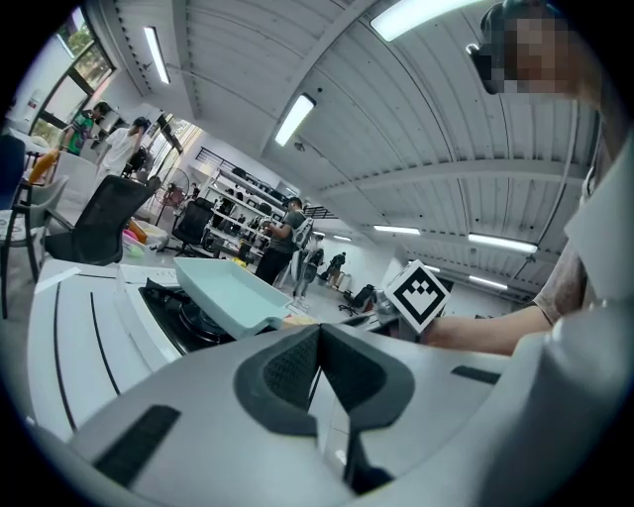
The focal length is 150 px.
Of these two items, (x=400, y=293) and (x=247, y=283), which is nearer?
(x=400, y=293)

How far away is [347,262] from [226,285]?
207.54 inches

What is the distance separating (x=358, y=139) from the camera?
1.894 m

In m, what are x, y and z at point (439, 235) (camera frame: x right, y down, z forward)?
(2.978, -0.421, 3.092)

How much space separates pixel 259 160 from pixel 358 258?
168.35 inches

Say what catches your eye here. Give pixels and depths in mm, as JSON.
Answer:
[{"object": "pan", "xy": [223, 288], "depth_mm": 283}]

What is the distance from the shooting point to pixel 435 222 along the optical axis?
2819mm

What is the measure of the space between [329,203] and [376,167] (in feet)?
6.967

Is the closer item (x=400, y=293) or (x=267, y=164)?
(x=400, y=293)

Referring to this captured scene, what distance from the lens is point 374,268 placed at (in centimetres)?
471.4

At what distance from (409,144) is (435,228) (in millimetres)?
2314

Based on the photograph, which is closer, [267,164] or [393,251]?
[267,164]

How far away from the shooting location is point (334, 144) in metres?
2.206

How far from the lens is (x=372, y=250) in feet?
16.105

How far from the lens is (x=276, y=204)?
337.0cm

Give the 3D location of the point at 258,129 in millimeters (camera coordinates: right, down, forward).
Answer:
(-1220, -2502, 2412)

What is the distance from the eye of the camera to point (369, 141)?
1.836 metres

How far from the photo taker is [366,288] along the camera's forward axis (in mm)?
4437
